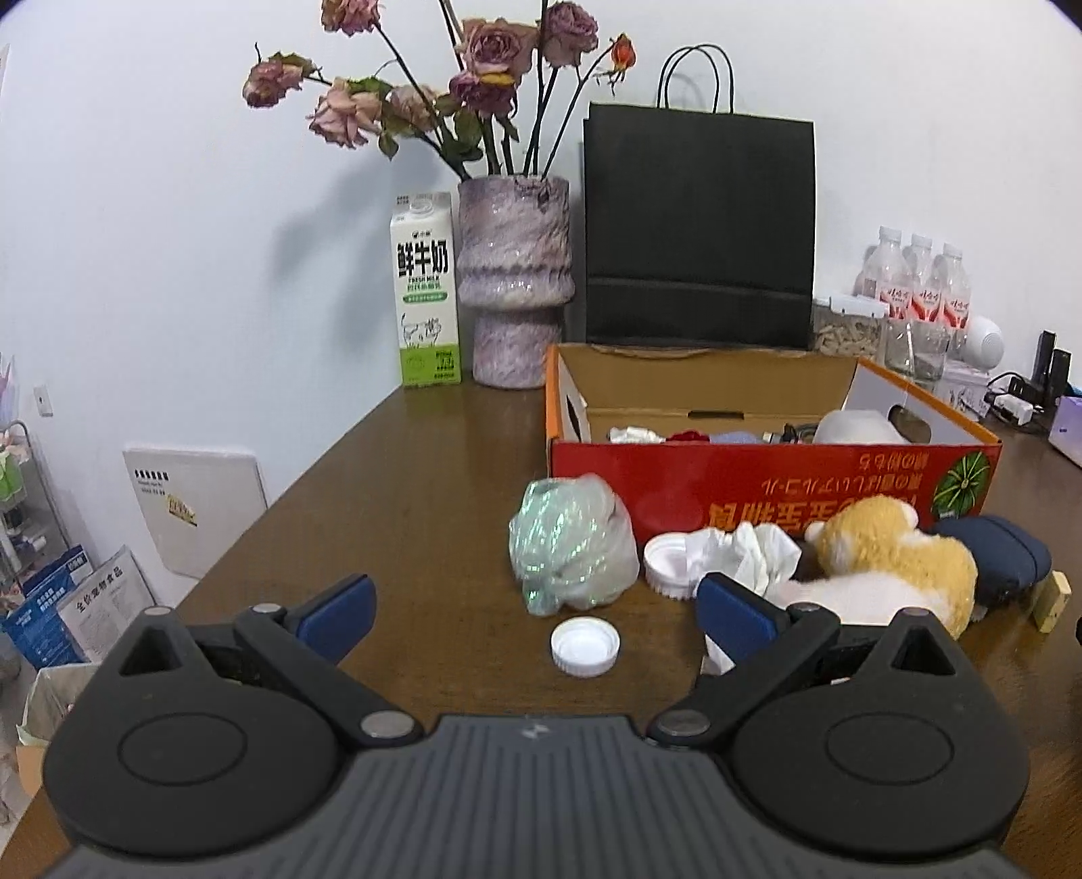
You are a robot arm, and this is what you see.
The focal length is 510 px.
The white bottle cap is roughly 31 millimetres across.
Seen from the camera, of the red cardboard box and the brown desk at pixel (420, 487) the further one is the brown desk.
